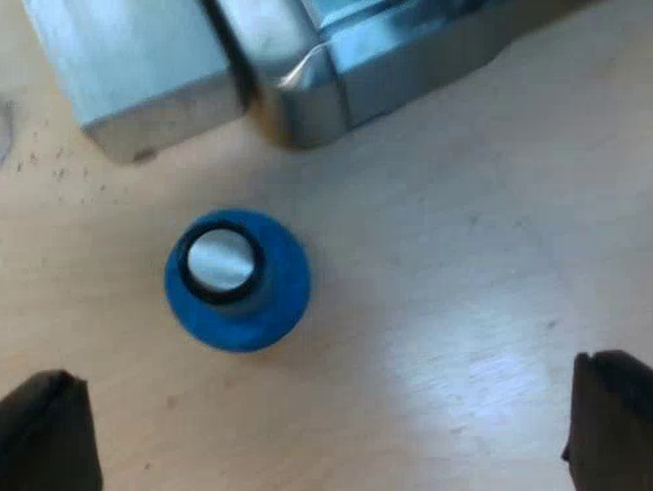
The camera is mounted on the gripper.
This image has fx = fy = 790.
what's the gap in depth from the upright blue tamper @ [237, 280] to the wooden table @ [472, 239]
Roughly is fine.
=> ~7 cm
Pick the farther one: the espresso machine @ [407, 3] or the surface at [483, 159].
=> the surface at [483, 159]
Distance of the wooden table @ [472, 239] relative to the surface at [592, 45]? Roughly is fine.
=> ~9 cm
How much distance lies between the upright blue tamper @ [237, 280] and the espresso machine @ [407, 3], point to point? Roughly is fine.
=> ~10 cm
Can you measure the surface at [155, 221] to the surface at [458, 401]? Roughly is fine.
=> ~13 cm
Check: the surface at [592, 45] nearer than 60 cm to camera?
=> yes
From the camera, how far is the surface at [155, 221]? Roughly is fine.
=> ~29 cm
camera to the surface at [17, 225] distance pls
Roughly is fine.
=> ~29 cm
